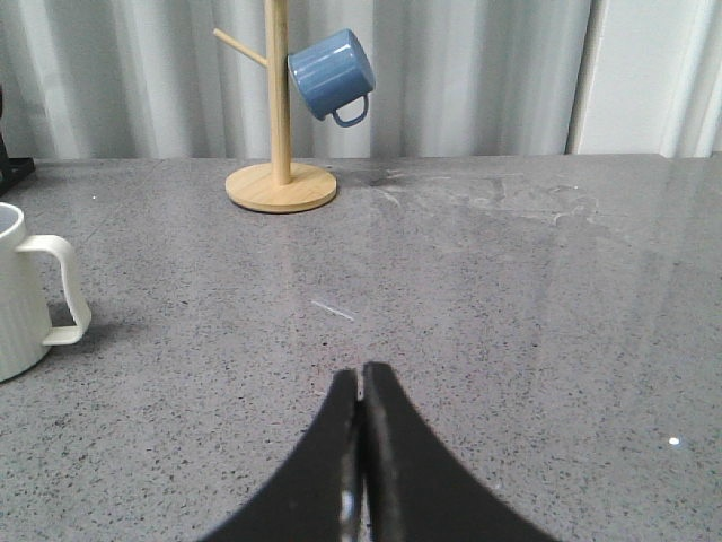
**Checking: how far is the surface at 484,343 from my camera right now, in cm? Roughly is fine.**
38 centimeters

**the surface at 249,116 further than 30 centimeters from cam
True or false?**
true

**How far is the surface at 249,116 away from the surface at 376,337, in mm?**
445 millimeters

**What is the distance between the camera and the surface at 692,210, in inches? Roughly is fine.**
23 inches

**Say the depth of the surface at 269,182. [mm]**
618 millimeters

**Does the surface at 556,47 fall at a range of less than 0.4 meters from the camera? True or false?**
false

